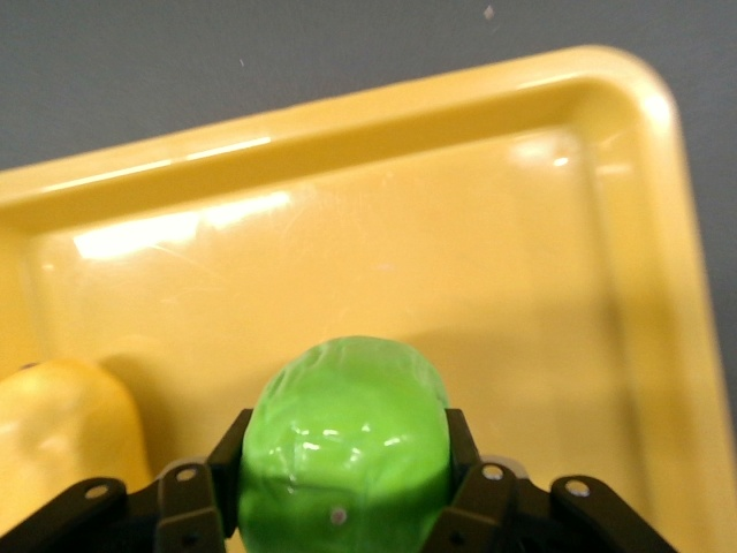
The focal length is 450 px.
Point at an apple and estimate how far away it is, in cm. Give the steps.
Pixel: (347, 427)
Endpoints: (242, 444), (449, 444)
Size in the image = 449 - 242 = 207 px
Real size ≈ 6.1 cm
Depth = focal length · real size / size in the image = 450 · 6.1 / 207 = 13.3 cm
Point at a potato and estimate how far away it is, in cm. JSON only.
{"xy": [58, 437], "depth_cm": 18.5}
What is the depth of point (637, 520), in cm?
9.4
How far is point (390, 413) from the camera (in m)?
0.132
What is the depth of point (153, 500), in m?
0.107
